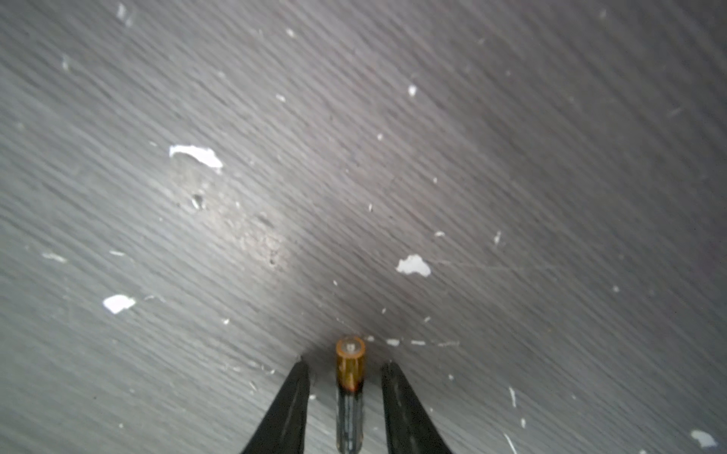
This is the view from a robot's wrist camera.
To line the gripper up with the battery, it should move 0.1 inches right and 0.5 inches up.
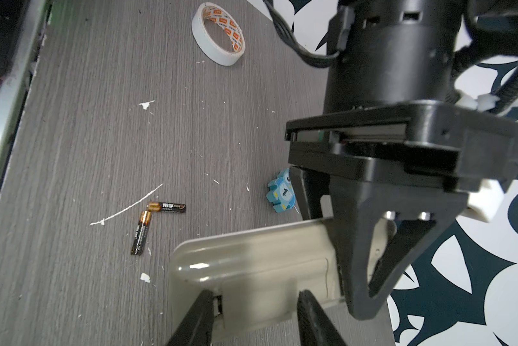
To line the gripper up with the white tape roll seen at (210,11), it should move 3.0 inches left and 6.2 inches up.
